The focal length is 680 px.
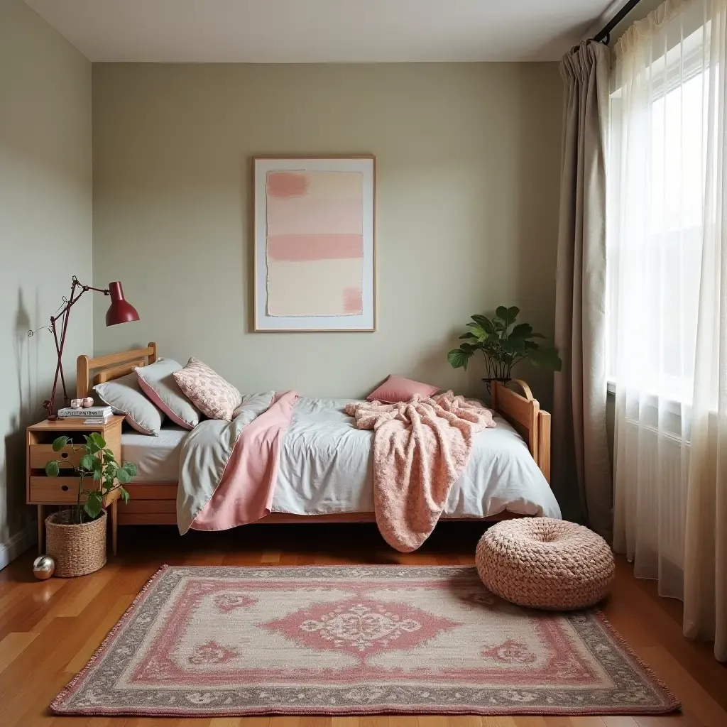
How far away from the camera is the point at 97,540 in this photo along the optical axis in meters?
3.03

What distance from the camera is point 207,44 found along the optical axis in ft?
12.6

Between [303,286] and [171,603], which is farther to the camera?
[303,286]

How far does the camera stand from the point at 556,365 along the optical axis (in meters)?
3.67

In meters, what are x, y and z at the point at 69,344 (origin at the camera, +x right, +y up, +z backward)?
(-1.67, 0.11, -3.85)

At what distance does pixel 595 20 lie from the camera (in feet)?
11.7

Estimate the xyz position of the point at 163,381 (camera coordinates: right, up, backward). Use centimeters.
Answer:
(-102, -9, -345)

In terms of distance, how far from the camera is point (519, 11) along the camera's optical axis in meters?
3.43

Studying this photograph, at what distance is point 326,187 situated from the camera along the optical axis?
4176 mm

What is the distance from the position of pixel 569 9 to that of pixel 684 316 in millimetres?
1774

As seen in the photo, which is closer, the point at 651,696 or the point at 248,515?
the point at 651,696

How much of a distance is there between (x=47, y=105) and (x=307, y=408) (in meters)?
2.12

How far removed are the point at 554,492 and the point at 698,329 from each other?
179 centimetres

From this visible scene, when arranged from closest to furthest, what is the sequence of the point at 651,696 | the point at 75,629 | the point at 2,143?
the point at 651,696 < the point at 75,629 < the point at 2,143

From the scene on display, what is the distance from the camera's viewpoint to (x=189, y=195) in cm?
419

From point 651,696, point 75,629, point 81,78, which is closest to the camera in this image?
point 651,696

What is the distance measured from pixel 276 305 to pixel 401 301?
78cm

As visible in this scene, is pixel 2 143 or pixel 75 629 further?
pixel 2 143

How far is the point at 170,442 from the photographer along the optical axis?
10.6ft

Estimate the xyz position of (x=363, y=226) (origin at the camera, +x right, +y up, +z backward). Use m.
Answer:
(0.00, 0.85, -4.19)

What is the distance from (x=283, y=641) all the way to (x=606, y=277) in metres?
2.40

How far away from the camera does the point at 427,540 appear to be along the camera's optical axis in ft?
11.3

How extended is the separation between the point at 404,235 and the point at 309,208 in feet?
2.01
